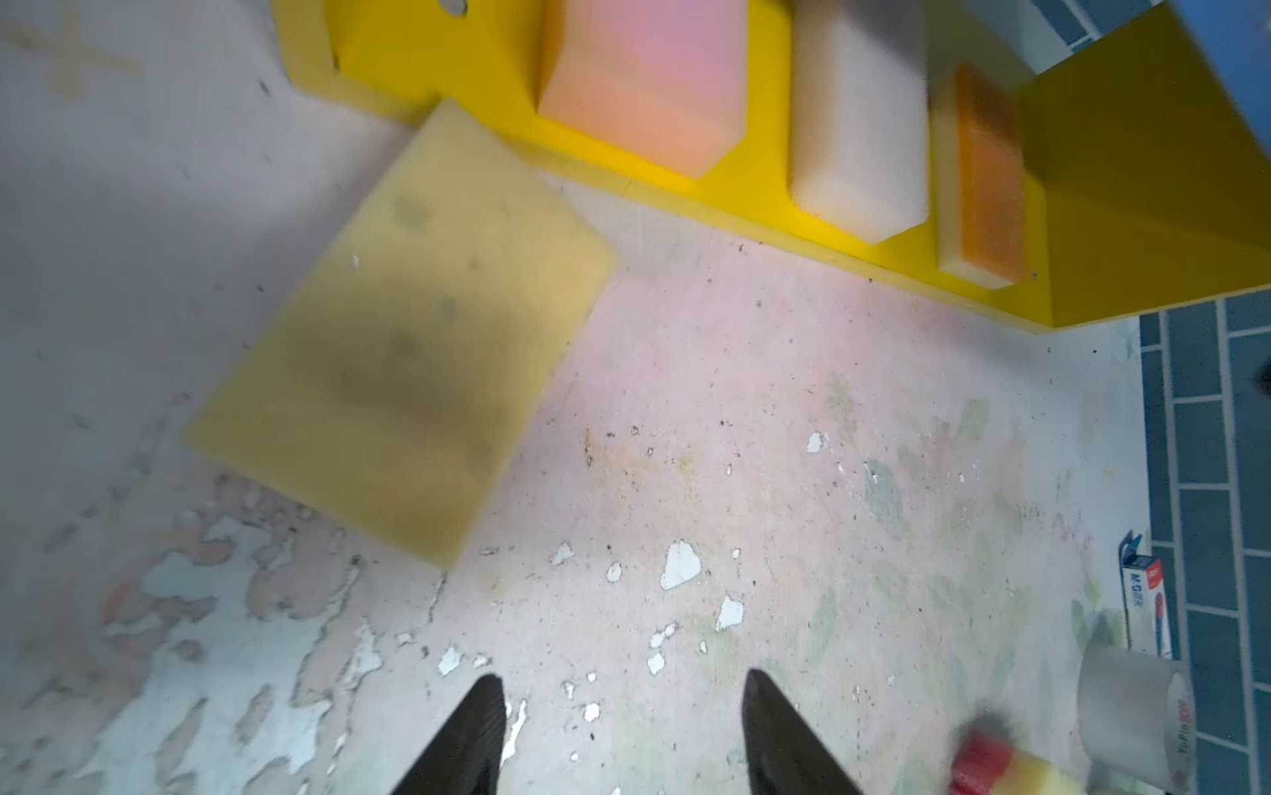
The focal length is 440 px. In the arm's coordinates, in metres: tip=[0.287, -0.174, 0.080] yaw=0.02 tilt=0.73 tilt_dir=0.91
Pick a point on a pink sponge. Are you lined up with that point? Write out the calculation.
Pink sponge: pixel (642, 61)
Going straight down, the gripper lands at: (513, 605)
Error right in the image ≈ 0.026 m
Error up in the image ≈ 0.165 m
Image right, in the arm's axes = (cos(yaw), sin(yaw)) = (cos(0.02), sin(0.02)) = (1.000, 0.020)
Image up, in the arm's axes = (-sin(yaw), cos(yaw)) = (-0.020, 1.000)
Move = error right × image right + error up × image up = 0.026 × (1.000, 0.020) + 0.165 × (-0.020, 1.000) = (0.023, 0.166) m
Target = tip + move = (0.287, -0.174) + (0.023, 0.166) = (0.310, -0.008) m
Length of the move = √(0.023² + 0.166²) = 0.168 m
Lined up (within 0.02 m)? 0.168 ≥ 0.02, so no
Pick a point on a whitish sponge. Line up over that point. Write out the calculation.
Whitish sponge: pixel (858, 111)
Going straight down, the gripper lands at: (513, 605)
Error right in the image ≈ 0.140 m
Error up in the image ≈ 0.191 m
Image right, in the arm's axes = (cos(yaw), sin(yaw)) = (cos(0.02), sin(0.02)) = (1.000, 0.020)
Image up, in the arm's axes = (-sin(yaw), cos(yaw)) = (-0.020, 1.000)
Move = error right × image right + error up × image up = 0.140 × (1.000, 0.020) + 0.191 × (-0.020, 1.000) = (0.136, 0.194) m
Target = tip + move = (0.287, -0.174) + (0.136, 0.194) = (0.423, 0.020) m
Length of the move = √(0.136² + 0.194²) = 0.237 m
Lined up before moving (within 0.02 m)? 0.237 ≥ 0.02, so no
